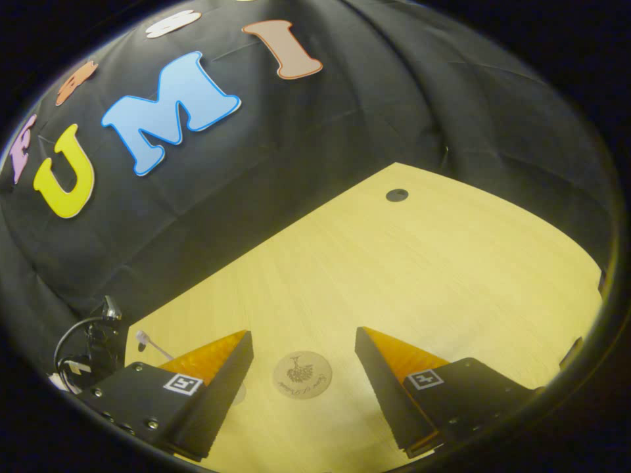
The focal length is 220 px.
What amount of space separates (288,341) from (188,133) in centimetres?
54.5

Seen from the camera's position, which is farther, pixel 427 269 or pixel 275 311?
pixel 275 311

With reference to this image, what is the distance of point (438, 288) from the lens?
26.0 centimetres

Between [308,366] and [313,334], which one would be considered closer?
[308,366]

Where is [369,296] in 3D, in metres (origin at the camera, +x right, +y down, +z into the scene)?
(0.083, 0.103, 0.303)

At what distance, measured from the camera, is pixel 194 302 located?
0.46 m

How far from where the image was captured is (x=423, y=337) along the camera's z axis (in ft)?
0.71

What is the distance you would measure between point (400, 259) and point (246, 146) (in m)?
0.45

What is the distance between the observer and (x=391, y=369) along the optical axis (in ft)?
0.27

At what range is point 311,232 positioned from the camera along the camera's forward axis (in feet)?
1.64

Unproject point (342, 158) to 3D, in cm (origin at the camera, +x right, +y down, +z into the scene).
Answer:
(8.1, -25.8, 57.6)

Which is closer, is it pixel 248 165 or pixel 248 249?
pixel 248 165

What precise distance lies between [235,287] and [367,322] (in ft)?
1.02

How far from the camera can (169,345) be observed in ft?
1.15

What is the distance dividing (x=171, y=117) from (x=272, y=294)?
0.53 m

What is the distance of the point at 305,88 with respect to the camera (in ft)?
1.41

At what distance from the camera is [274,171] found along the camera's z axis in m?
0.52

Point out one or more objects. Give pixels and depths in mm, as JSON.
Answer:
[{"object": "wooden desktop", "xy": [405, 263], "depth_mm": 321}]
